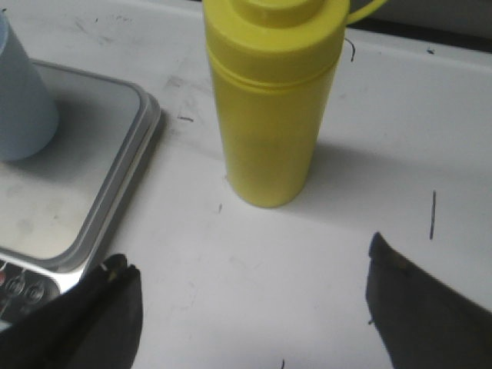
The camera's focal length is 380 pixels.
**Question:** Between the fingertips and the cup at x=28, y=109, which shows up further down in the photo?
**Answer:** The fingertips.

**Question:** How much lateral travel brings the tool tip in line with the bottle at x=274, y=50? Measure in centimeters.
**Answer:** Right by 0.8 centimeters.

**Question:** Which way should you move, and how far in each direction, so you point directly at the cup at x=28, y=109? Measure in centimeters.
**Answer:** Left by 14.1 centimeters; up by 2.5 centimeters.

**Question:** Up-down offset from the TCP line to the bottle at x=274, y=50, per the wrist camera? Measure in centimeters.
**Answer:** Up by 6.5 centimeters.

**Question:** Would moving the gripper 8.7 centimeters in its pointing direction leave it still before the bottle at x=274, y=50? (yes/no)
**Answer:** No.

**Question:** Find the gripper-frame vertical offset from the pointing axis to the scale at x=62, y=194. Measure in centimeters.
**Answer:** Down by 3.3 centimeters.

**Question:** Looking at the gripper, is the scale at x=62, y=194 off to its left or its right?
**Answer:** Left.

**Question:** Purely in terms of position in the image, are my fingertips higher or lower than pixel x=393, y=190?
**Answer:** Lower.

